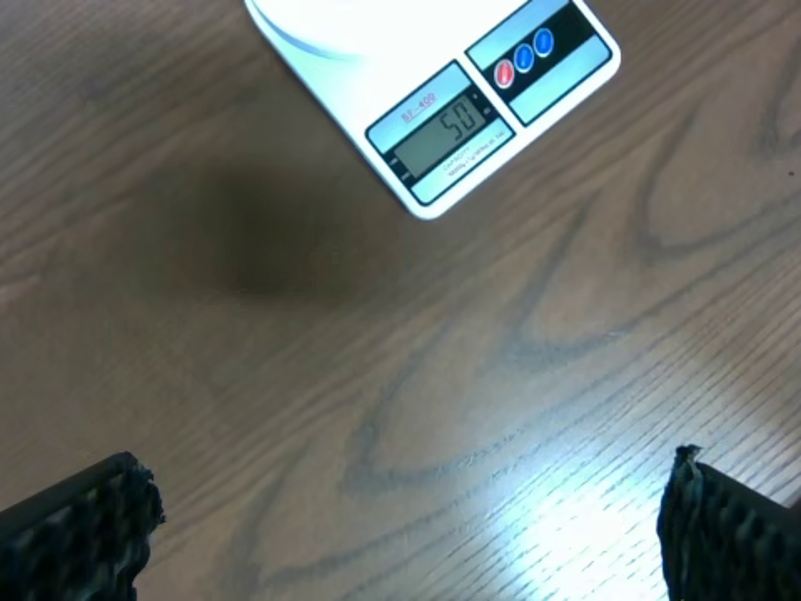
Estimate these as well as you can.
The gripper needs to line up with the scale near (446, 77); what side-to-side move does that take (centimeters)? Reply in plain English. I need to move sideways to line up with the scale near (446, 77), and the move is 2.0 cm right.
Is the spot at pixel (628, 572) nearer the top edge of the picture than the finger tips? No.
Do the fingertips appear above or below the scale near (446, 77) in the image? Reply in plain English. In the image, the fingertips are below the scale near (446, 77).
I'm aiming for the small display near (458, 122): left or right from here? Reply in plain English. For alignment with the small display near (458, 122), the direction of travel is right.
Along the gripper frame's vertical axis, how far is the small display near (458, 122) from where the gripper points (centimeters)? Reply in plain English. The TCP, moving up or down in gripper coordinates to center on the small display near (458, 122), needs to go 2.8 cm up.
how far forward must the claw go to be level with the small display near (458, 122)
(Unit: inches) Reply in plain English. The along-axis distance from the fingertips to the small display near (458, 122) works out to 9.7 in.
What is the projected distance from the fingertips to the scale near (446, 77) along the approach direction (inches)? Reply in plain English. The forward offset of the scale near (446, 77) from the gripper's fingertips along the approach axis is 10.2 in.
